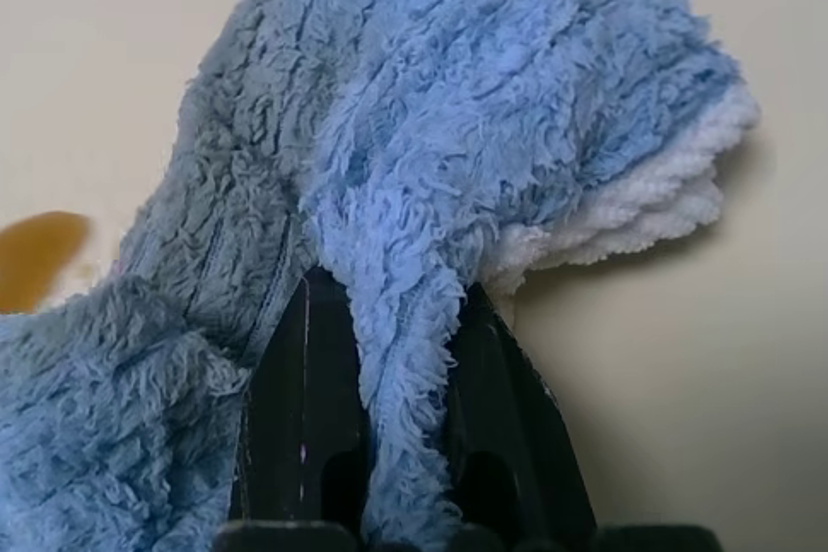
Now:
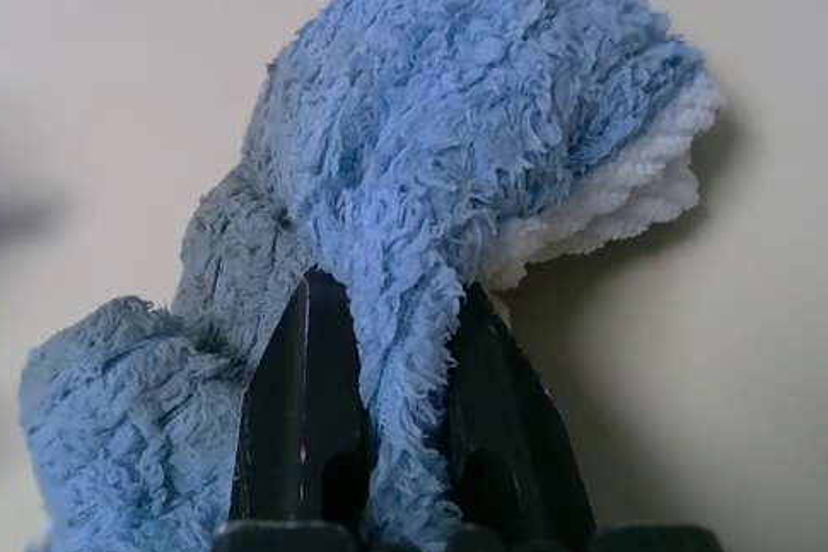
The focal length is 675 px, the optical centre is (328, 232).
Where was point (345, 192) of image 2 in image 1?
moved
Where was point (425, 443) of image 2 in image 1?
on the gripper
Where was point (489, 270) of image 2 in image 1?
on the gripper
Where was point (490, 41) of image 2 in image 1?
moved
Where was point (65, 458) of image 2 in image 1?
moved
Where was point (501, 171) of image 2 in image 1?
moved
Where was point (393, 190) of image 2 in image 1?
moved
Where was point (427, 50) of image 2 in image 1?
moved
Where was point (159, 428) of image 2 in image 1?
moved
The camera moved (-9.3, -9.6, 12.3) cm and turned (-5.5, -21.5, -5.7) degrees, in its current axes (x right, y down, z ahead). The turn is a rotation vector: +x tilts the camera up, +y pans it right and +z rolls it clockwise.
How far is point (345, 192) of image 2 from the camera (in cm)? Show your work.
In image 1: it moved, so can't triangulate
Estimated depth ~ 10.4 cm
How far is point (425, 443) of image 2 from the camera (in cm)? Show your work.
In image 1: it moves with the camera, so can't triangulate
Estimated depth ~ 7.9 cm
